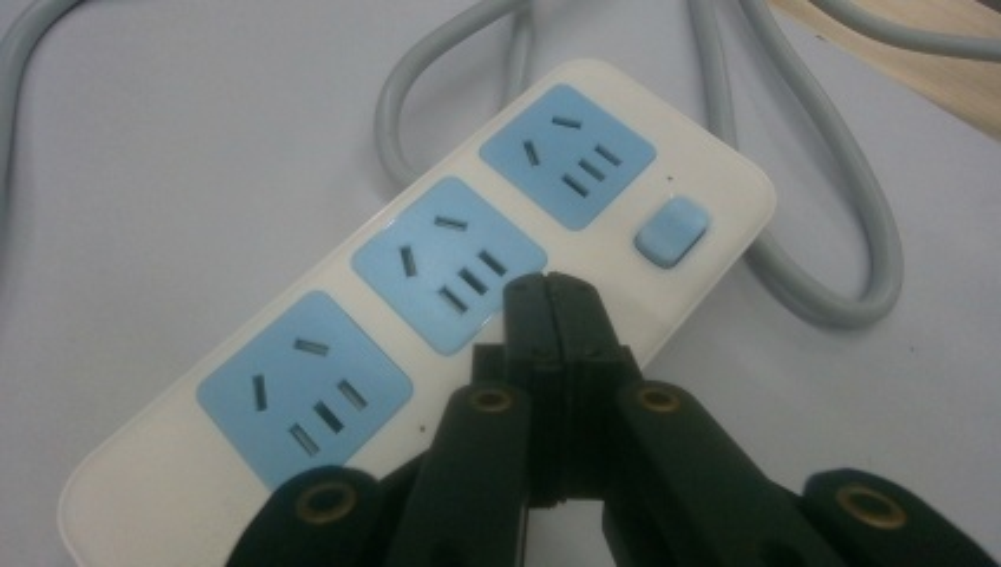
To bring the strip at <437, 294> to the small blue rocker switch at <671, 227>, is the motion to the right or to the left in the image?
right
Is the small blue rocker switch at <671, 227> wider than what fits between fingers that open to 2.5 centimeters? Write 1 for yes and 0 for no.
0
